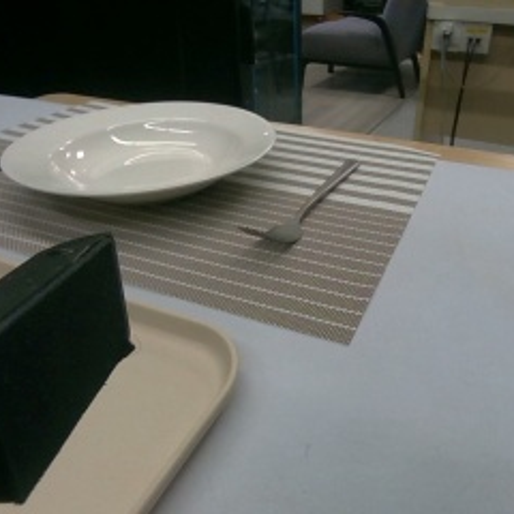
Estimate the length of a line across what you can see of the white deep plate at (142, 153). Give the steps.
Physical size ≈ 20.2 cm
Edge pixels: (0, 160), (270, 146)
Size in the image = sqrt((270 - 0)^2 + (160 - 146)^2) = 270 px
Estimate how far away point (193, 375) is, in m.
0.21
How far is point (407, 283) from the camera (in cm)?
28.2
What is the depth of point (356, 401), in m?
0.21
